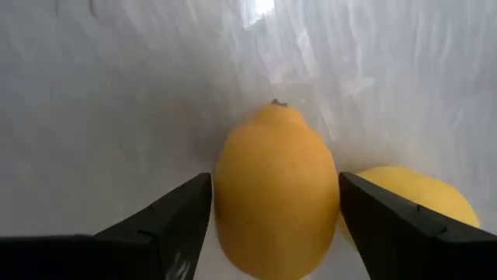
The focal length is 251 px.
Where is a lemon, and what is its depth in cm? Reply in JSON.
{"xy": [276, 191], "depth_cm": 8.2}
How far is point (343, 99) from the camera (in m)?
0.123
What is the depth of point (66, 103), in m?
0.107
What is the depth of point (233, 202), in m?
0.088
